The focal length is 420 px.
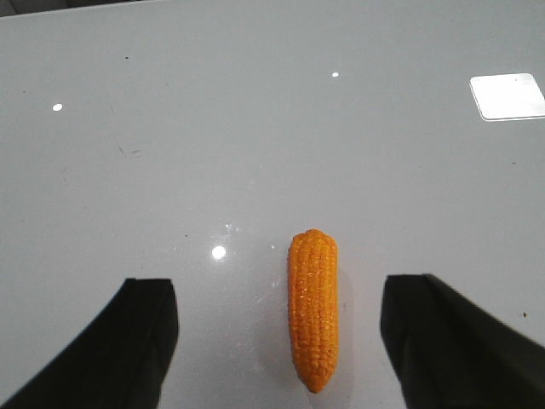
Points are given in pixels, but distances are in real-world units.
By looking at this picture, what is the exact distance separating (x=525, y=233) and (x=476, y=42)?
1.032ft

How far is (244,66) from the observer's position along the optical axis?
2.053ft

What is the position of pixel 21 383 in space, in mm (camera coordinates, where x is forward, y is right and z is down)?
(378, -222, 169)

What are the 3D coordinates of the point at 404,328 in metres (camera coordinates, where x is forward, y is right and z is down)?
(0.095, 0.030, 0.030)

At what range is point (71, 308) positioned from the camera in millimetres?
417

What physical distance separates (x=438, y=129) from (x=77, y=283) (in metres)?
0.438

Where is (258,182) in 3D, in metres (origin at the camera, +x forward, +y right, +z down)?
(0.487, -0.013, -0.014)

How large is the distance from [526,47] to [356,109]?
0.837 ft

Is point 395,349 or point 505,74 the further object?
point 505,74

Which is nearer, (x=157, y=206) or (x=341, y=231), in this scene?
(x=341, y=231)

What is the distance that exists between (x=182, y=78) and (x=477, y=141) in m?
0.409

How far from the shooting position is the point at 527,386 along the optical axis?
0.068m

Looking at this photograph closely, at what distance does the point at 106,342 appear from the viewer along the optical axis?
0.281 ft

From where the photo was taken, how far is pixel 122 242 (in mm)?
459

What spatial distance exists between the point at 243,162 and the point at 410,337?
16.85 inches

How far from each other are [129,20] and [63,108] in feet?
0.754

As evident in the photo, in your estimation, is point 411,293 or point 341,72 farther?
point 341,72

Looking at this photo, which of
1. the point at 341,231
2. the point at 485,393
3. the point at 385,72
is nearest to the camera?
the point at 485,393

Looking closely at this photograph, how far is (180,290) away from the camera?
415 mm

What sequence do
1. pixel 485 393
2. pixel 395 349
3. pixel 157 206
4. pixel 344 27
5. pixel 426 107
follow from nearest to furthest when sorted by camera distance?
1. pixel 485 393
2. pixel 395 349
3. pixel 157 206
4. pixel 426 107
5. pixel 344 27

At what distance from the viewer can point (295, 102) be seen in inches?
22.15

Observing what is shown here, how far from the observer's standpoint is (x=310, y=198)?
463mm

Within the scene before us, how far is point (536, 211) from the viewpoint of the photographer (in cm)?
41.9
